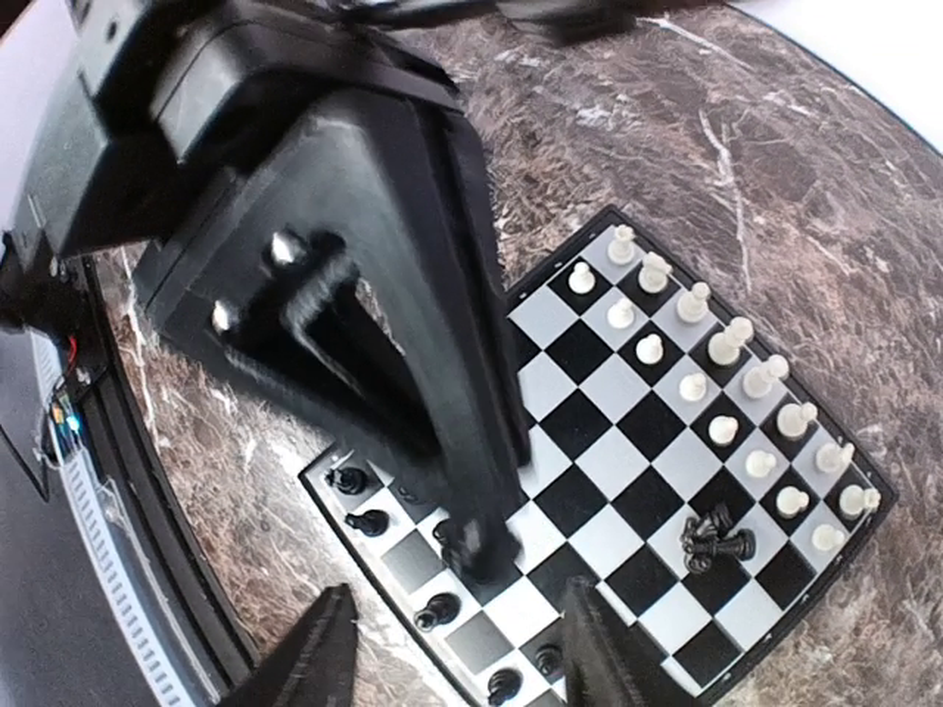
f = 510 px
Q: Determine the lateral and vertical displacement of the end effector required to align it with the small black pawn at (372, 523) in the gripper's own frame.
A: 0.051 metres left; 0.124 metres down
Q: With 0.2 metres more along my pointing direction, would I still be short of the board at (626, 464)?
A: no
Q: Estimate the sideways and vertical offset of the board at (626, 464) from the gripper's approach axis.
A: 0.096 metres right; 0.088 metres down
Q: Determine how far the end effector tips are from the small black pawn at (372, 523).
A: about 0.202 metres
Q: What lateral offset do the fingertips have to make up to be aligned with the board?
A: 0.096 metres right
